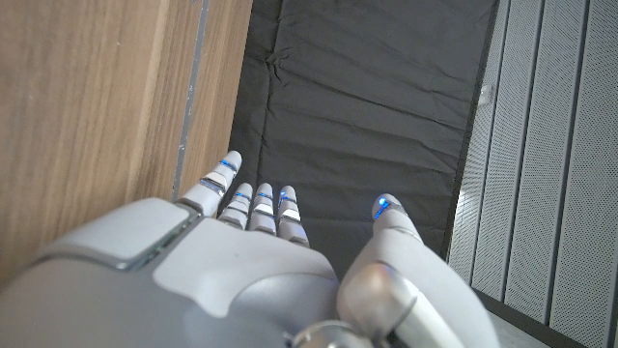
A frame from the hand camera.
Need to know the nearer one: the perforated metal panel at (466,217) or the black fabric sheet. The black fabric sheet is nearer the lens.
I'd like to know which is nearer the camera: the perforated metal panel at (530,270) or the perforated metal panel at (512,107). The perforated metal panel at (530,270) is closer.
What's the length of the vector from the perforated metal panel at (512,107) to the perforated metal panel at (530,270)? Roughly 89.4 cm.
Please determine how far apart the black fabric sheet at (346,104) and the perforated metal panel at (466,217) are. Looks like 140.3 cm.
